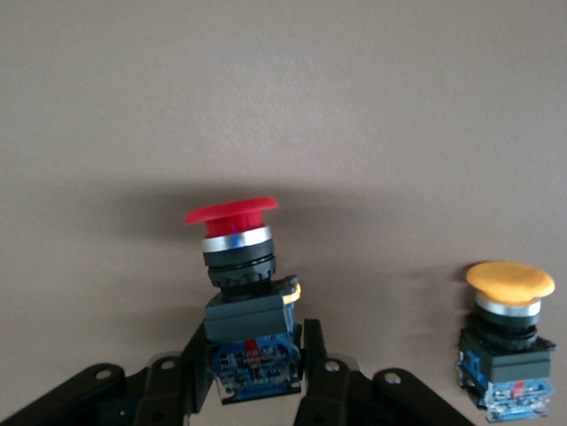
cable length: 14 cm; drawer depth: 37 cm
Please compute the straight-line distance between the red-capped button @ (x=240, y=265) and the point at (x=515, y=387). Approx. 16.4 cm
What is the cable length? 14 cm
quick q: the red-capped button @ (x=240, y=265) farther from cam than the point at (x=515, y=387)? No
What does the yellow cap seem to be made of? It seems to be made of plastic.
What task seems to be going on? Gripping a push-button switch
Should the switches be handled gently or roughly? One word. Gently
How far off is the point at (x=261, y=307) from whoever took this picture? Approx. 13.1 cm
